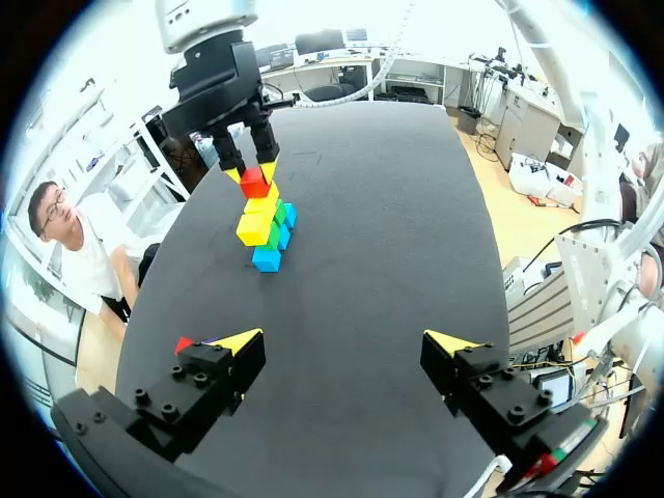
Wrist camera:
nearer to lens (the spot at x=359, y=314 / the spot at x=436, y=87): The spot at x=359, y=314.
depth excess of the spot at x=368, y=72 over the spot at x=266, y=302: 139.7 cm.
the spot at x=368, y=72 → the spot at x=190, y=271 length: 242.0 cm.
